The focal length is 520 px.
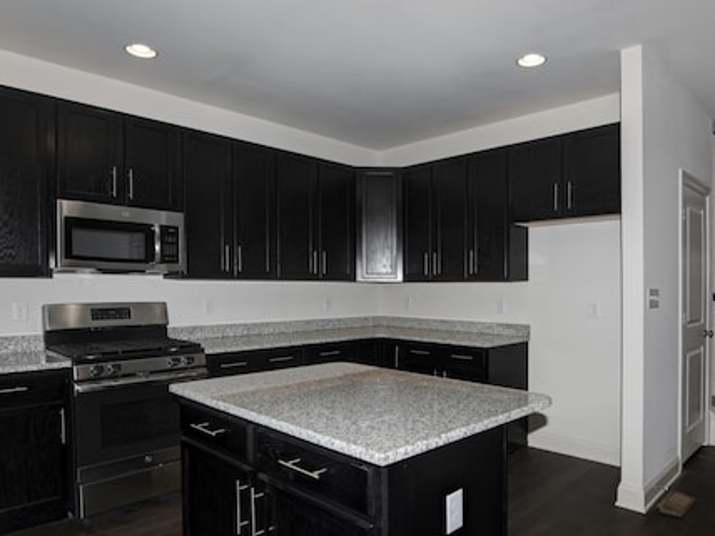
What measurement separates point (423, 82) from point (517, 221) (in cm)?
130

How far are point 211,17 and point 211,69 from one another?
703 millimetres

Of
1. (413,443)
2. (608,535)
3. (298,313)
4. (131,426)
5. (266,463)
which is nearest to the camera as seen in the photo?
(413,443)

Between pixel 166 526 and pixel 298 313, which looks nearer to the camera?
pixel 166 526

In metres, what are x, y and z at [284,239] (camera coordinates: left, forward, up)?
(0.59, 4.36, 0.23)

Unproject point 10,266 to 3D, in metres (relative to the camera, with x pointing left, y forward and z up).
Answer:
(1.96, 3.06, 0.01)

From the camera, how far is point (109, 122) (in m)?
3.45

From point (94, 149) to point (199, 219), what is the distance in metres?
0.80

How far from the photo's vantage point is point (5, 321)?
3267 millimetres

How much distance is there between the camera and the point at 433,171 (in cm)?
466

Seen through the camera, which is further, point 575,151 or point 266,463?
point 575,151

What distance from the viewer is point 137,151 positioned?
358cm

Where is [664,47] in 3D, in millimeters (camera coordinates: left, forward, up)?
(-1797, 2990, 1289)

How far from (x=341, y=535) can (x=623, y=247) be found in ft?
7.88

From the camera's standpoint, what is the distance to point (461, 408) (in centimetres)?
178

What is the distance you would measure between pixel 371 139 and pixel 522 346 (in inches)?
95.9

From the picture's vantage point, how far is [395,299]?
544cm

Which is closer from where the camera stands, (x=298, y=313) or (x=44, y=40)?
(x=44, y=40)

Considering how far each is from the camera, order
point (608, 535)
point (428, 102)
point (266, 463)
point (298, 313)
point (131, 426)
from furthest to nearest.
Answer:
point (298, 313) > point (428, 102) > point (131, 426) > point (608, 535) > point (266, 463)

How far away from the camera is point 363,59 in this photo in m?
3.23

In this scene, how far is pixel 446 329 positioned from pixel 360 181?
1618mm

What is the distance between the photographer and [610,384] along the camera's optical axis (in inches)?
152

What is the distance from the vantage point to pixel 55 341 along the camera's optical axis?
3.36 meters
